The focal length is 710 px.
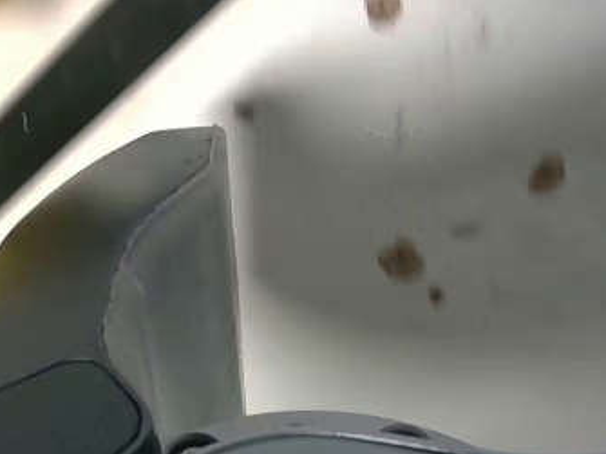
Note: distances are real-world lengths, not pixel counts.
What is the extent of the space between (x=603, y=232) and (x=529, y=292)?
2.3 cm

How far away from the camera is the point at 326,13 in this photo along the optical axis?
150 mm

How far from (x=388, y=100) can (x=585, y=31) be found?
0.042 meters

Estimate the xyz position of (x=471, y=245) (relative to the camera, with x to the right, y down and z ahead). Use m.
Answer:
(0.041, 0.004, 0.180)

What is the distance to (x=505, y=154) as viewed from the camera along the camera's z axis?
167mm

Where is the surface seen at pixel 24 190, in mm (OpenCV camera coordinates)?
(-72, -9, 176)

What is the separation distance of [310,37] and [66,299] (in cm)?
9.3

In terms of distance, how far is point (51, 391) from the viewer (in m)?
0.069

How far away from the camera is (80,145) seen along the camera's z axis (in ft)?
0.554

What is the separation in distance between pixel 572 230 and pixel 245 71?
0.087 meters

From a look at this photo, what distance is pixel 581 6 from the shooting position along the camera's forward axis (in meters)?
0.148

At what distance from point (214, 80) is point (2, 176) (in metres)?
0.063

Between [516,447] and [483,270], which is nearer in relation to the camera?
[483,270]

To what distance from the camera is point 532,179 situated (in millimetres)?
170

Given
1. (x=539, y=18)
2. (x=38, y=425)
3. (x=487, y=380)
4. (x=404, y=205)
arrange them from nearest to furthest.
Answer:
(x=38, y=425)
(x=539, y=18)
(x=404, y=205)
(x=487, y=380)

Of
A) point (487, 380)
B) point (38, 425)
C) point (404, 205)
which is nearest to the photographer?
point (38, 425)

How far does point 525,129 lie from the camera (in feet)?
0.535

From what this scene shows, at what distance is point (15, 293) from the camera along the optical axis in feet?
0.265

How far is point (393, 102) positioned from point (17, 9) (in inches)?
3.43

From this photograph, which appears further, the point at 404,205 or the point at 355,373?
the point at 355,373

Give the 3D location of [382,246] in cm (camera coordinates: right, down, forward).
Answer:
(2.0, 0.5, 18.2)

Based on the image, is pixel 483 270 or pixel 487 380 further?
pixel 487 380

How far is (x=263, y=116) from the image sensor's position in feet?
0.535
